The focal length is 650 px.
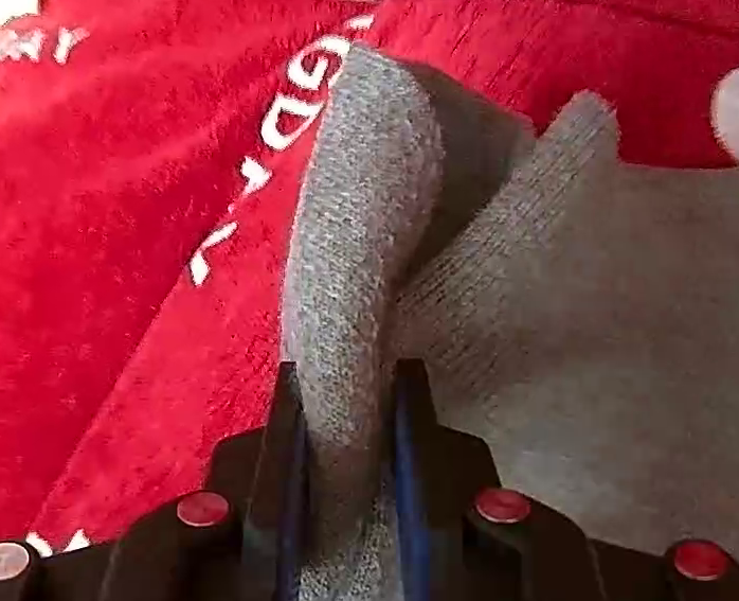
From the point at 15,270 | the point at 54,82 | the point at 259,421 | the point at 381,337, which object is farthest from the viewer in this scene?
the point at 54,82

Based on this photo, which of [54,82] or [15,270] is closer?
[15,270]

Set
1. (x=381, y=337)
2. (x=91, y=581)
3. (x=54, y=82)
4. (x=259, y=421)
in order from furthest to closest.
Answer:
(x=54, y=82) > (x=259, y=421) > (x=381, y=337) > (x=91, y=581)

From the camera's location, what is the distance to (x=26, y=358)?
30.5cm

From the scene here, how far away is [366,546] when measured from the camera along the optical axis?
116 mm

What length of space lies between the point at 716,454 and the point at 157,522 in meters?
0.15

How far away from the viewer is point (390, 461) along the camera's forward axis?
0.12m

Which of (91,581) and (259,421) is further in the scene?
(259,421)

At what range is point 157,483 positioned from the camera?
0.809 feet

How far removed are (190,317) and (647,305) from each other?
0.19m

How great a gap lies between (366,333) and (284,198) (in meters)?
0.17

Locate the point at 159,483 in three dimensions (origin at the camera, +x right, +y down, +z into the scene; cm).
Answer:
(-8.3, 7.5, 24.6)

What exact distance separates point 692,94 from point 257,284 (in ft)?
0.61

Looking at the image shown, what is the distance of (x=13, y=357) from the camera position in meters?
0.31

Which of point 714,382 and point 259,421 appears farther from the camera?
point 259,421

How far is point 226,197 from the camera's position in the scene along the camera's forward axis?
309 mm

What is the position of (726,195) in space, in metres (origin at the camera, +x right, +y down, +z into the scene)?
(0.116, -0.031, 0.186)

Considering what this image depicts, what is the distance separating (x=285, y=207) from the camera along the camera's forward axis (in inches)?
10.93

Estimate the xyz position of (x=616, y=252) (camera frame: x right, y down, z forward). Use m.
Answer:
(0.073, -0.013, 0.182)

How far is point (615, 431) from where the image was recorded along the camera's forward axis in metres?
0.17

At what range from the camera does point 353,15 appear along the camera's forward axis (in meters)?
0.31

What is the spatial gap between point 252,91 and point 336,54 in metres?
0.05

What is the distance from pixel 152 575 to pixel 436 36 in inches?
10.25
